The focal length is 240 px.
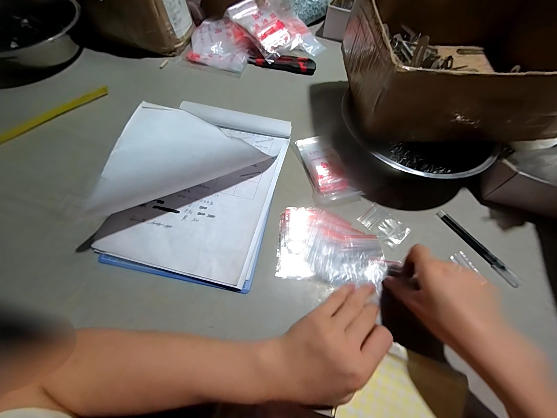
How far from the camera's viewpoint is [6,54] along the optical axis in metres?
0.422

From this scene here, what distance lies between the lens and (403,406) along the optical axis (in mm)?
265

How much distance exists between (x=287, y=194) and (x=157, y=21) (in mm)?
455

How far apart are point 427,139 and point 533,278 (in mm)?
246

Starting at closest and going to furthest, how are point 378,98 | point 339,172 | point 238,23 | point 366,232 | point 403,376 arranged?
point 403,376 → point 378,98 → point 366,232 → point 339,172 → point 238,23

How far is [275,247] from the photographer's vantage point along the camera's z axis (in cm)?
35.5

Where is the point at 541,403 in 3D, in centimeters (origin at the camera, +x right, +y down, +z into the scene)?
(20.7, 15.3, 19.2)

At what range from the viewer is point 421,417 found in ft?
0.848

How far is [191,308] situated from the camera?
1.003 ft

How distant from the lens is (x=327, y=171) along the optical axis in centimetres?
40.9

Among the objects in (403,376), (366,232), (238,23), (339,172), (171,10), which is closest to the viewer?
(403,376)

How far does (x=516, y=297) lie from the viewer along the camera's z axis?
1.115 feet

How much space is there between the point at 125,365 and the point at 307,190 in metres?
0.319

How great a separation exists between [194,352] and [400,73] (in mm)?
380

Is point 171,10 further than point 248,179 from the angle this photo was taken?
Yes

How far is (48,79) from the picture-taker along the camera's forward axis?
501 millimetres

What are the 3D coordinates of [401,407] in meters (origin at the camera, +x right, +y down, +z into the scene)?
(0.134, 0.216, 0.265)

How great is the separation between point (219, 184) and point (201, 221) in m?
0.069

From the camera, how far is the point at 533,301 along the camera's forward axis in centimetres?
33.3

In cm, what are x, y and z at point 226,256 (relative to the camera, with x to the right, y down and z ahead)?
(-7.1, 6.5, 33.2)

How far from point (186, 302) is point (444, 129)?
1.405 feet

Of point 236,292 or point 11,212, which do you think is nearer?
point 236,292

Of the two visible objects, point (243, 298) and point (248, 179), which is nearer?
point (243, 298)
